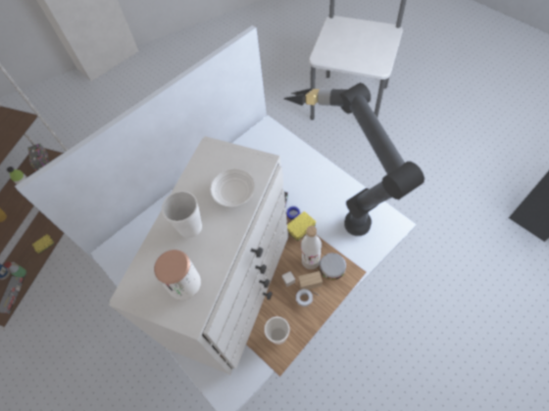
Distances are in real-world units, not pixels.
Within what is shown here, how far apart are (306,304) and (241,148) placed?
551mm

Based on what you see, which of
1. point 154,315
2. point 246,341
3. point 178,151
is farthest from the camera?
point 178,151

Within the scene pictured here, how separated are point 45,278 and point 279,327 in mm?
1536

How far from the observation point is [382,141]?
3.803 ft

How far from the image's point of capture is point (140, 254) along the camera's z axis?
99.4 centimetres

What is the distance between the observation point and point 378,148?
1157 millimetres

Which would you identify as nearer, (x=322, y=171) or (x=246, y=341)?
(x=246, y=341)

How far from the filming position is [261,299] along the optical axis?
1.34 m

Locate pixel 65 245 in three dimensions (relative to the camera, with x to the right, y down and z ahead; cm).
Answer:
(-115.7, 22.0, 234.4)

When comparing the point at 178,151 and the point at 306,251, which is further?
the point at 178,151

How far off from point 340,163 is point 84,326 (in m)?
1.62

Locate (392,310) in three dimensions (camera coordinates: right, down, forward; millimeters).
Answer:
(562, 501, 2055)

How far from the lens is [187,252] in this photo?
98.9 centimetres

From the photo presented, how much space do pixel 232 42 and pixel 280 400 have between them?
1489 mm

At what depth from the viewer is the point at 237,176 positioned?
1.08 m

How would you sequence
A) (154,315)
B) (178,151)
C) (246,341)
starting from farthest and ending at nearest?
(178,151), (246,341), (154,315)

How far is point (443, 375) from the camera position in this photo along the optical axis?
1.90 m

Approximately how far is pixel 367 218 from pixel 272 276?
38.3 centimetres

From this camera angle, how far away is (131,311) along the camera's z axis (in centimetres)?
92.7

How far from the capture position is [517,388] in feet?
6.09

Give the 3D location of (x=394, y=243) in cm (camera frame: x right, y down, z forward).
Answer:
(40.8, 12.8, 146.4)

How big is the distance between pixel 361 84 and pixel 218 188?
0.59 m
